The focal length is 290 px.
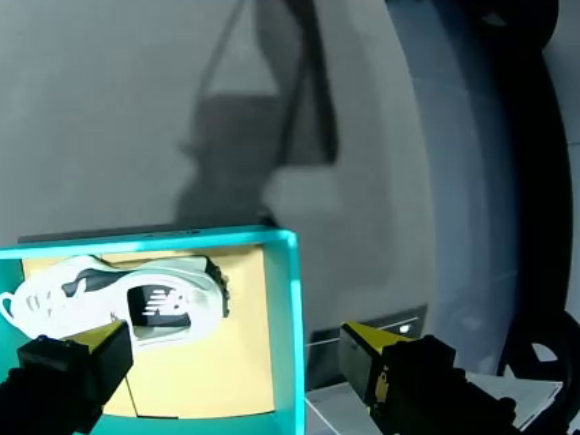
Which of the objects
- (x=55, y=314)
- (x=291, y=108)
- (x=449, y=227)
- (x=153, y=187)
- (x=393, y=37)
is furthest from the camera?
(x=449, y=227)

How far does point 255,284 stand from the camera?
0.37 meters

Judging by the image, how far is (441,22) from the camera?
149.4 cm

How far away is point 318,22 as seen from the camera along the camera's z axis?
0.40 metres

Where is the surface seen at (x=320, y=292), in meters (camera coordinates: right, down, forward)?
(0.043, 0.103, 0.391)

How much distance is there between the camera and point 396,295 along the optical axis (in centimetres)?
42.5

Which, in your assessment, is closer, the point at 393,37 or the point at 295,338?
the point at 295,338

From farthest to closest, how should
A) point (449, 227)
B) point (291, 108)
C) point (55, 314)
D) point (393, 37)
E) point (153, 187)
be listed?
point (449, 227), point (393, 37), point (291, 108), point (153, 187), point (55, 314)

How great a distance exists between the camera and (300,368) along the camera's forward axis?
24.1 centimetres

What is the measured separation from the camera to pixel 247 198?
366 mm

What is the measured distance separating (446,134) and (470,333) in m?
1.22

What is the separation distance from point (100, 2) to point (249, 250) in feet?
1.59

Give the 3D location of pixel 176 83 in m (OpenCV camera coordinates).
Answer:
(-0.149, -0.185, 0.343)

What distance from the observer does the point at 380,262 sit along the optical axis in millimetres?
416

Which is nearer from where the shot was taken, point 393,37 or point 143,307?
point 143,307

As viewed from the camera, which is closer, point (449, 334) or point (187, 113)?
point (187, 113)

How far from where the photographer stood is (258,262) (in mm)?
367

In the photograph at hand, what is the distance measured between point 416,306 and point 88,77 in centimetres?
62.8

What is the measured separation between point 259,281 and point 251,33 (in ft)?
1.18

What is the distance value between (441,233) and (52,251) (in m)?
1.62

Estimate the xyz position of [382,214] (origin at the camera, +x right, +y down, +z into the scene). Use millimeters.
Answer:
(139, -4, 417)

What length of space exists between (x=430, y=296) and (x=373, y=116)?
1.017 ft

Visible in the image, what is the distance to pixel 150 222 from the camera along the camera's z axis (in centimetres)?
33.5
